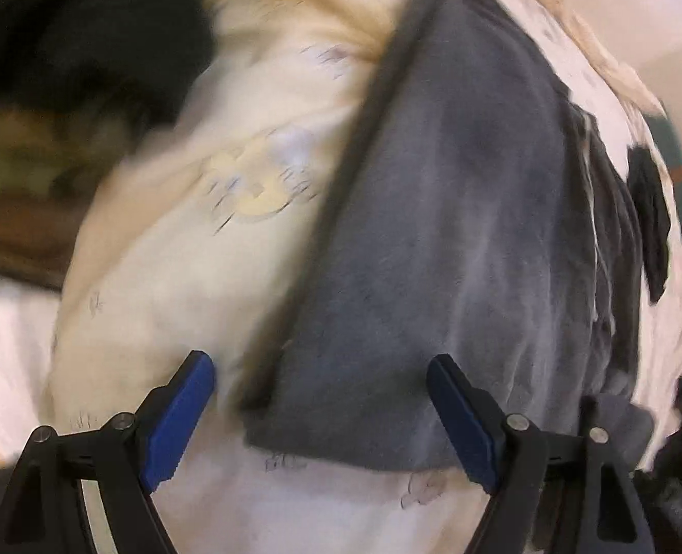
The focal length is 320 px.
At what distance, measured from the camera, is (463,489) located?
139 millimetres

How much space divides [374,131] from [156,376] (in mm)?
138

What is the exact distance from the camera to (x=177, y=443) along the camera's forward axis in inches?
2.89

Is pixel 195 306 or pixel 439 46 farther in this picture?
pixel 439 46

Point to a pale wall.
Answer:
(677,36)

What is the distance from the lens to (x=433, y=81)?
0.147 meters

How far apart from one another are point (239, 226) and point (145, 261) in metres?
0.040

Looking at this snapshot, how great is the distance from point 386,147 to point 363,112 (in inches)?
1.00

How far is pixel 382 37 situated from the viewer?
0.535 feet

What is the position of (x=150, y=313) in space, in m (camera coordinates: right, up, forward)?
(-0.070, -0.014, 0.102)

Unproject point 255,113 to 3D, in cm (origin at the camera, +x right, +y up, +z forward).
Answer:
(-3.8, 7.6, 12.8)

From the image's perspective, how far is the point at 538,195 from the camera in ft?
0.574

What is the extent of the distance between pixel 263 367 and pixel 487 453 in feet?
0.274

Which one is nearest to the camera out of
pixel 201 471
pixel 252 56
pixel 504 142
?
pixel 201 471

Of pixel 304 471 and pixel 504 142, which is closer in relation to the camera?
pixel 304 471

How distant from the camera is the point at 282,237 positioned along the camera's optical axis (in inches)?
4.87

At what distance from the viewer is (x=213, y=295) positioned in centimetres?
11.1

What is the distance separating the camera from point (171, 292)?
0.343ft
